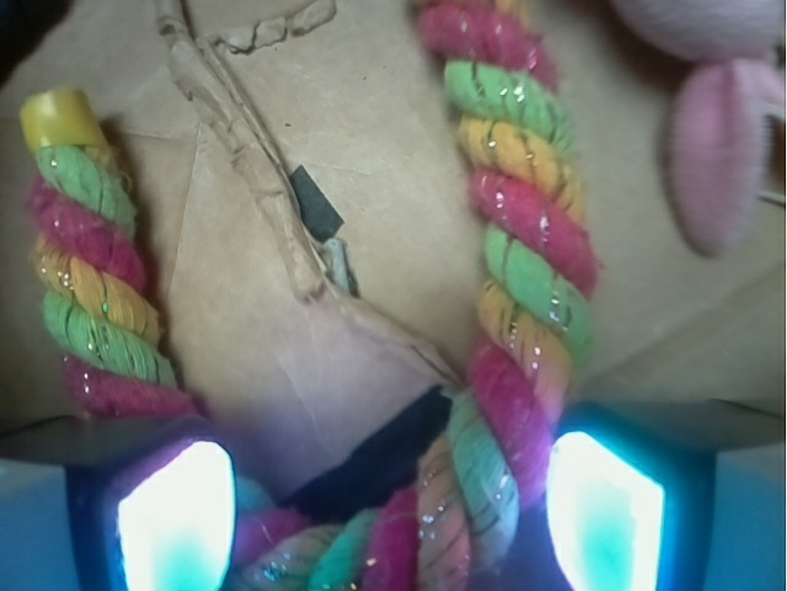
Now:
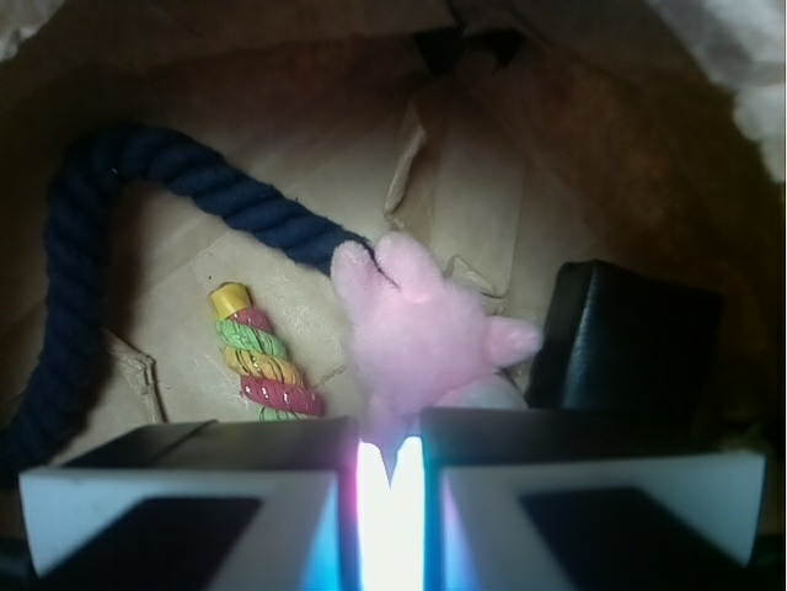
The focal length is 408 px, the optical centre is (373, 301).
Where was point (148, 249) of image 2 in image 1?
out of view
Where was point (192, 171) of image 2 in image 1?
out of view
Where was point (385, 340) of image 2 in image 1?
out of view
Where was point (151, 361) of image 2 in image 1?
out of view
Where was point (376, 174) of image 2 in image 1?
out of view
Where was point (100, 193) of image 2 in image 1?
out of view
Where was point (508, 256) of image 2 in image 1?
out of view
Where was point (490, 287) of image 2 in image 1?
out of view
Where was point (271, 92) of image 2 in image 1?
out of view
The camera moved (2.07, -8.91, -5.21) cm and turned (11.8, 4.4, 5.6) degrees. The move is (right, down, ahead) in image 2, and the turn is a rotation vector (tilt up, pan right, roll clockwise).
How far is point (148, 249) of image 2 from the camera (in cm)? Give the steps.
Match in image 1: out of view, so can't triangulate
Depth by eye ≈ 14.6 cm
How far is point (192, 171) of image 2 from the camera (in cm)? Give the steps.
Match in image 1: out of view, so can't triangulate
Depth by eye ≈ 12.7 cm
